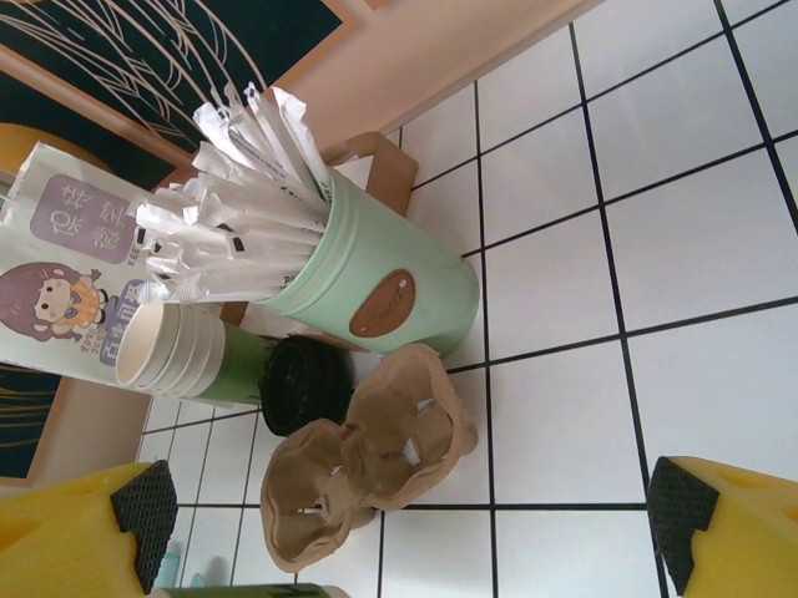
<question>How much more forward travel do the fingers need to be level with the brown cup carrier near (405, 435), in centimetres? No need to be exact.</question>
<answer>24 cm.</answer>
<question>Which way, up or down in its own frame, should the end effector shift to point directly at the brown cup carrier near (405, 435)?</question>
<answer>Down.</answer>
